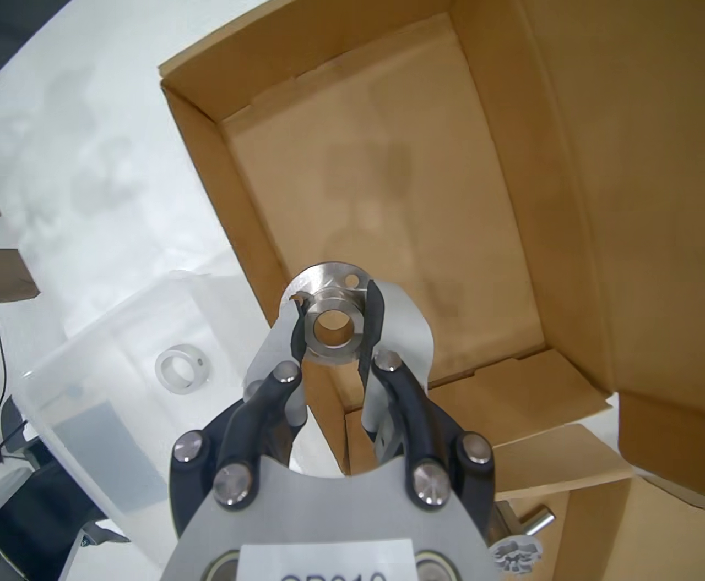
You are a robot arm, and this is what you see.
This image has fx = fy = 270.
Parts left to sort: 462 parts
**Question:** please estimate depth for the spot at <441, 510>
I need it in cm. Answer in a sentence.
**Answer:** From the look of it, the spot at <441, 510> is 5.2cm from the camera.

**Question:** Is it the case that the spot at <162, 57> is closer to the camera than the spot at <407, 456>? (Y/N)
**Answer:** N

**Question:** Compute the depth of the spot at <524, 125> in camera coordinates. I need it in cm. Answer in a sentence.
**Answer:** The z-distance from the camera to the spot at <524, 125> is 16.5cm.

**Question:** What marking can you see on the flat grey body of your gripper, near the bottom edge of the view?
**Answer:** There is a pale label with dark printed characters on it, partly cut off by the edge of the view.

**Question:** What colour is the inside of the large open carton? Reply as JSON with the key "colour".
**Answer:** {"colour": "brown"}

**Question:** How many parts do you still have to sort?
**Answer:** You still have 462 parts left to sort.

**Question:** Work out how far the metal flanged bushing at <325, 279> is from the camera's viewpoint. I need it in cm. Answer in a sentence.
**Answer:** The distance from the camera to the metal flanged bushing at <325, 279> is 12.8cm.

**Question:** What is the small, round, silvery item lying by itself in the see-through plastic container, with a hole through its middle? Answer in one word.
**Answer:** Ring

